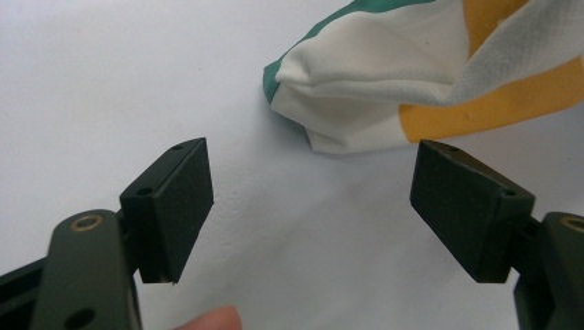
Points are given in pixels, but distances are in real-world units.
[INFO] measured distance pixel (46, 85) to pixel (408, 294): 24.9 cm
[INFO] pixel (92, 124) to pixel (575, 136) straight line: 30.8 cm
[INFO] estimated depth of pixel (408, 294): 13.9 cm
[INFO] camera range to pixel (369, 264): 14.5 cm
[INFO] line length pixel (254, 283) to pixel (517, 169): 16.8 cm
